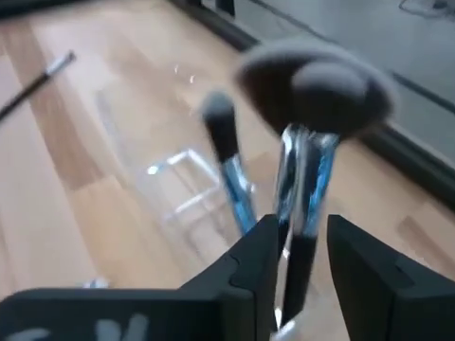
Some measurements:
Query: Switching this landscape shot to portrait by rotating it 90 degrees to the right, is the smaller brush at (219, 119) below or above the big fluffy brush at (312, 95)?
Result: Above
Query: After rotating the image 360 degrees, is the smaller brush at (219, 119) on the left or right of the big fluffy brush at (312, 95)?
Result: Left
